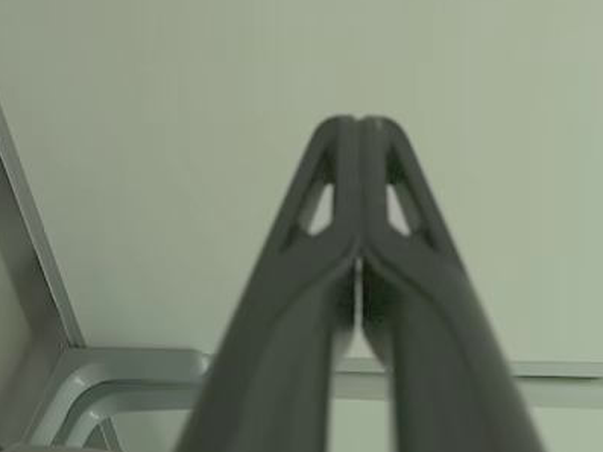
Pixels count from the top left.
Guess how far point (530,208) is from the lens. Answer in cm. 72.6 cm
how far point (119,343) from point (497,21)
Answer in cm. 59.3 cm
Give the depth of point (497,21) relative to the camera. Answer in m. 0.599 m
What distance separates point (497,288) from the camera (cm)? 79.9 cm
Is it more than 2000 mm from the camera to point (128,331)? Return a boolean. False
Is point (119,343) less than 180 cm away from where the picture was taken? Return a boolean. True
